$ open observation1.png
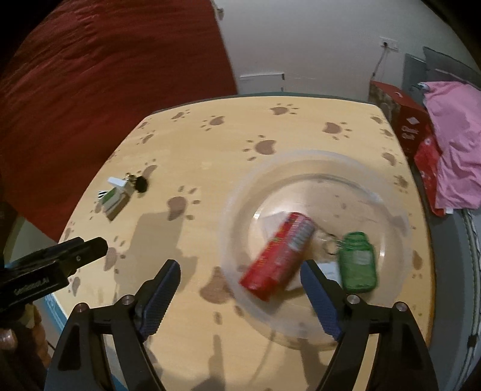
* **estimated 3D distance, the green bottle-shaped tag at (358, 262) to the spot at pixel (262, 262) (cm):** 9.8
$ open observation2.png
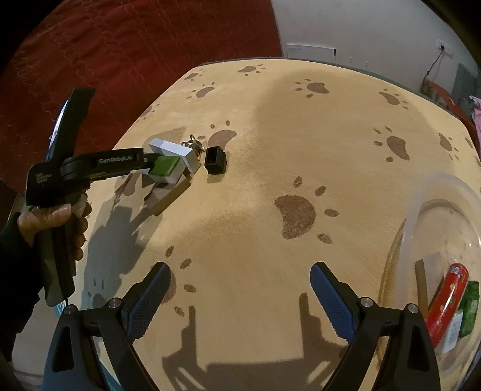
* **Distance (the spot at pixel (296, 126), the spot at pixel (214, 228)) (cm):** 16.3
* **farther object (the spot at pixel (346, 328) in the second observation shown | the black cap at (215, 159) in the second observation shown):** black cap at (215, 159) in the second observation shown
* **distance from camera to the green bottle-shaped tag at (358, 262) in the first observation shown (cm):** 15.4
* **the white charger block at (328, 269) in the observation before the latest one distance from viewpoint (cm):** 16.0
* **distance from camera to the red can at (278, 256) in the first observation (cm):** 16.1
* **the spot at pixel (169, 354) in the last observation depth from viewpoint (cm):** 13.8
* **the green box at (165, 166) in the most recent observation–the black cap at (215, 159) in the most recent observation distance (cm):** 5.9
